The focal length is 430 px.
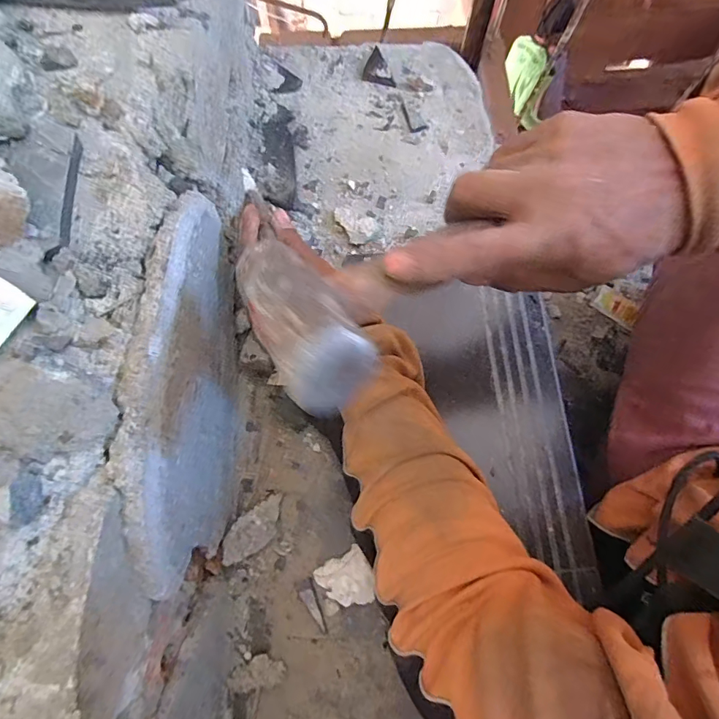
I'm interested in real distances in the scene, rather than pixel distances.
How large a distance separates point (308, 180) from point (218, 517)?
0.344m

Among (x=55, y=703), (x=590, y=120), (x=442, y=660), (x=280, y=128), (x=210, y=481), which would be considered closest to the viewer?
(x=55, y=703)

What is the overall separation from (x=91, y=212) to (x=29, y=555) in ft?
0.570

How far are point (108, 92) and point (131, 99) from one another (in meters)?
0.013

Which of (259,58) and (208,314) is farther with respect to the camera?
(259,58)

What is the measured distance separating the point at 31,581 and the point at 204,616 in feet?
0.427

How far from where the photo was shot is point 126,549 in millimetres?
208

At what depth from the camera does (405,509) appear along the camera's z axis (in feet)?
0.954

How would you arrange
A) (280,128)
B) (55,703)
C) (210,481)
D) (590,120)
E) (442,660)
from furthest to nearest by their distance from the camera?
(280,128) > (210,481) > (442,660) > (590,120) > (55,703)

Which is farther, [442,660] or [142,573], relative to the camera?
[442,660]

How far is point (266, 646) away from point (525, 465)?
0.251 metres

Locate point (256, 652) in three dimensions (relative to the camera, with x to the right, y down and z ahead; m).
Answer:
(-0.078, 0.220, 0.325)

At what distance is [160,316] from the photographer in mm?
230

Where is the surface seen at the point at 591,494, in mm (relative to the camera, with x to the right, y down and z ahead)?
(279, 162, 521)

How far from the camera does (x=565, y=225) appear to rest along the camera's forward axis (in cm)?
19.2

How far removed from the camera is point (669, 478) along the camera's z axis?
14.63 inches

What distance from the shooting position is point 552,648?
0.207 m

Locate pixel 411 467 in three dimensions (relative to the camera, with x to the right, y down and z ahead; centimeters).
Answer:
(3.6, 7.5, 30.4)

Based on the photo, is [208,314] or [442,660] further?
[208,314]

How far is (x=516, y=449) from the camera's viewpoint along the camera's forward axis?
1.237 feet

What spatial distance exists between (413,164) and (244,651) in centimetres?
48.2

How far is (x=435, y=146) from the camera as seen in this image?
48.3 cm

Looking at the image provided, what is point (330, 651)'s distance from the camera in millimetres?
327
